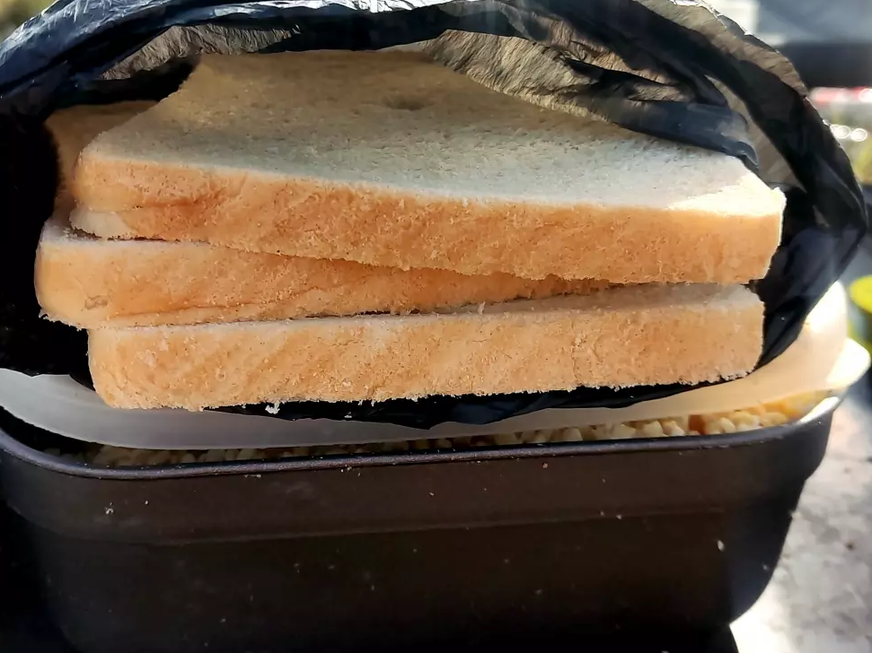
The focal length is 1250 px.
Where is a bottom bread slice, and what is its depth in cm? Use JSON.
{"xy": [439, 349], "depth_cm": 21.9}
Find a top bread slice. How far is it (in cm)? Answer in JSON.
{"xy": [417, 176], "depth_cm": 22.2}
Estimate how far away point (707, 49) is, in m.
0.23
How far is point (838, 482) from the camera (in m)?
0.28
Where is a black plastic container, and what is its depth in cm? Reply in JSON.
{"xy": [400, 546], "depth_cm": 22.3}
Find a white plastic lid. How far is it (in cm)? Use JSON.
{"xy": [266, 433], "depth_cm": 22.5}
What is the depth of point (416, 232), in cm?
21.4
